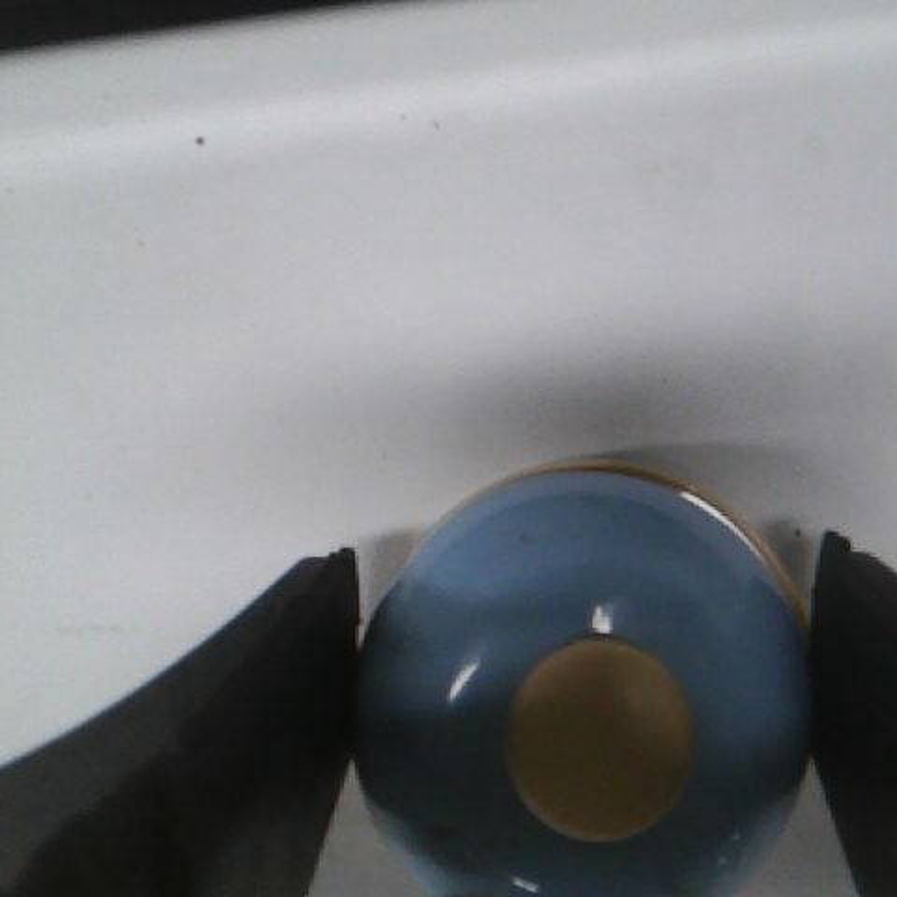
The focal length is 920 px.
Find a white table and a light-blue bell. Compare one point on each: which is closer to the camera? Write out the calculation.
White table: pixel (583, 245), depth ≈ 13.9 cm
Light-blue bell: pixel (583, 683), depth ≈ 9.4 cm
Comparison: 9.4 < 13.9
Answer: light-blue bell
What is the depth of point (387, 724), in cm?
9.9
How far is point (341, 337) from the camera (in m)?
0.136
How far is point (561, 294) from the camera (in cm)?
13.8
